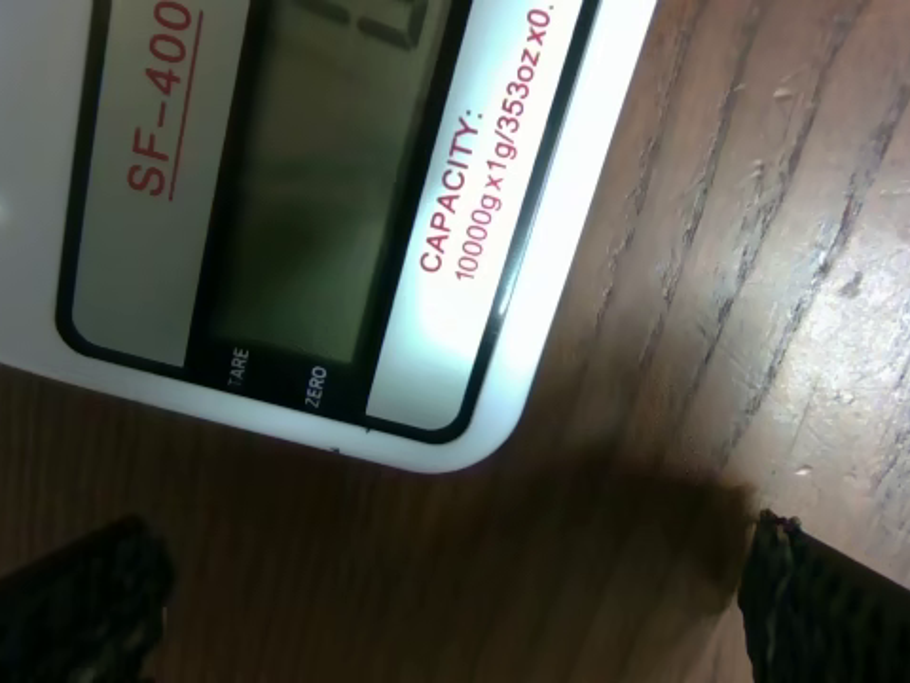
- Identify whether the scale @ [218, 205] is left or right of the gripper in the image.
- left
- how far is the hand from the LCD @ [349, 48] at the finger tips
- 73 millimetres
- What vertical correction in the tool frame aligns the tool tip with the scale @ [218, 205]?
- up by 54 millimetres
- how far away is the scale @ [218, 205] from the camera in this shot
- 76 millimetres
